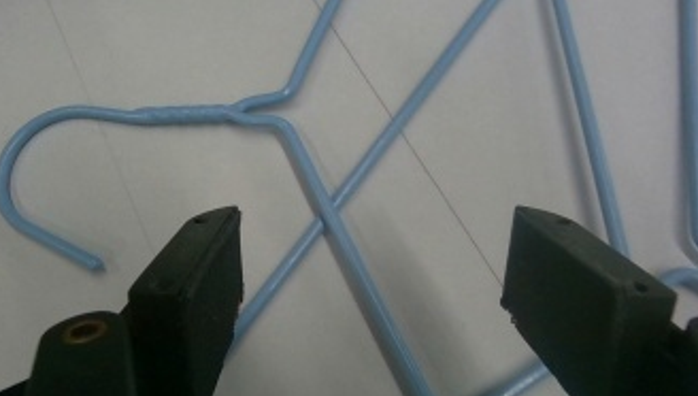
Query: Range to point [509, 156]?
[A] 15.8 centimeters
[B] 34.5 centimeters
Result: A
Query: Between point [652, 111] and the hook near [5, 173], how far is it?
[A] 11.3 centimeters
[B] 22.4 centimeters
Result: B
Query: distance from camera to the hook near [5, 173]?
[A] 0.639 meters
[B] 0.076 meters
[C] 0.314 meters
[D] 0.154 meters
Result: D
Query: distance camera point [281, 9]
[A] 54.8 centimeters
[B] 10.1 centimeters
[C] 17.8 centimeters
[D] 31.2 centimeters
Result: C
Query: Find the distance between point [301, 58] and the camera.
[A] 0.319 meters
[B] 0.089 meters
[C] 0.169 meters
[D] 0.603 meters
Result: C
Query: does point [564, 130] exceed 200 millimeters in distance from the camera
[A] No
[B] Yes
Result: A
